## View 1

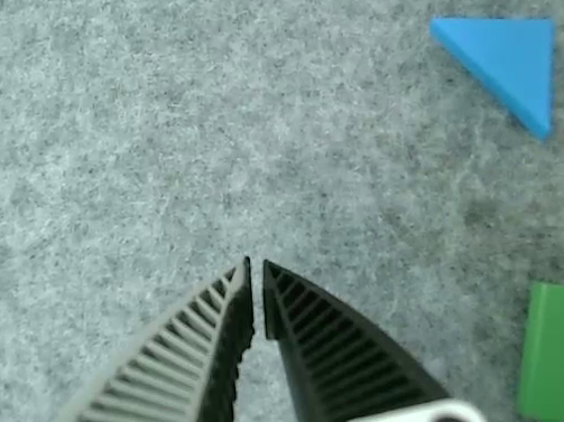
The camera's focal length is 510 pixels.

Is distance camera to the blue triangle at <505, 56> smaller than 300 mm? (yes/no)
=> Yes
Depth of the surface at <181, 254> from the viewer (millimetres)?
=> 164 mm
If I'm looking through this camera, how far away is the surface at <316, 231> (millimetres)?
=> 156 mm
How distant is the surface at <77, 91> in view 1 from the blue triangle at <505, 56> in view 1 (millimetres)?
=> 141 mm
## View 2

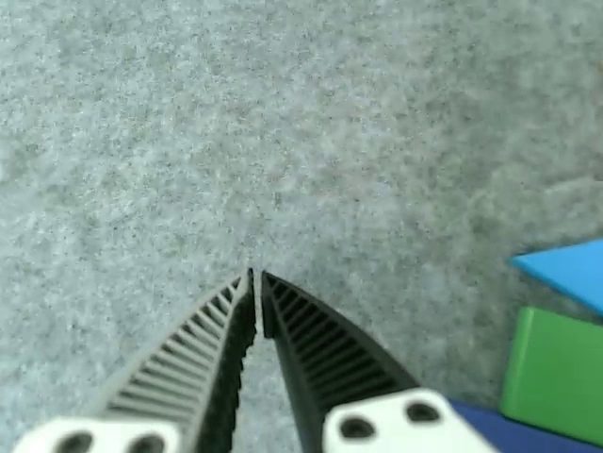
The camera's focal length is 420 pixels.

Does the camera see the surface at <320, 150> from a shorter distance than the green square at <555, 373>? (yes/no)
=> No
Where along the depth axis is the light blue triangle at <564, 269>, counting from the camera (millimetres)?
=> 138 mm
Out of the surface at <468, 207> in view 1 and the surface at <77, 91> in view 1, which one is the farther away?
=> The surface at <77, 91> in view 1
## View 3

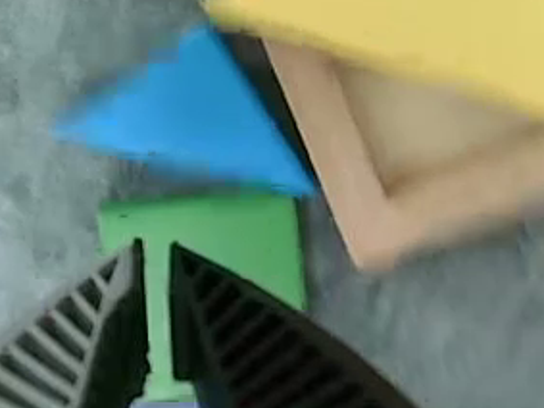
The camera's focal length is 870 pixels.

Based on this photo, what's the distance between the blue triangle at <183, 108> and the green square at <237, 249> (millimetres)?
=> 26 mm
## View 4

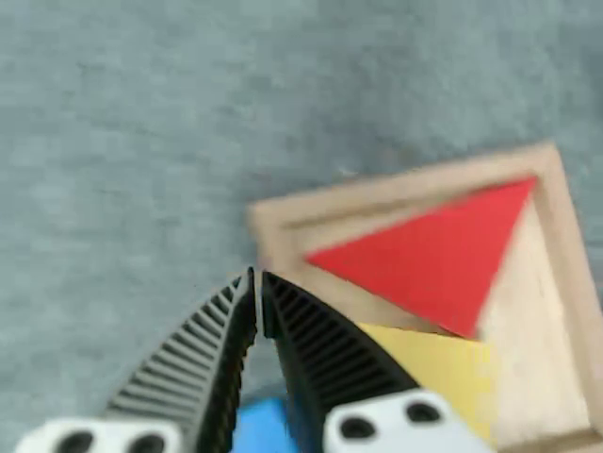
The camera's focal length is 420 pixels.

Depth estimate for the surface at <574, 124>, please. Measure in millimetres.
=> 155 mm
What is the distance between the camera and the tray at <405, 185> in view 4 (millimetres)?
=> 150 mm
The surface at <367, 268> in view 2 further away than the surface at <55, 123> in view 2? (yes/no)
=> No
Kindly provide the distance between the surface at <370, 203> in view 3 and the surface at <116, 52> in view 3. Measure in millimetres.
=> 53 mm
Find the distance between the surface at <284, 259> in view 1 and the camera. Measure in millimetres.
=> 157 mm
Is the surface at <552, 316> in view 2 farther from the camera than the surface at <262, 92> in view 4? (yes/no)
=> No
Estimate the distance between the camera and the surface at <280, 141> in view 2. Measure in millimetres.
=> 168 mm
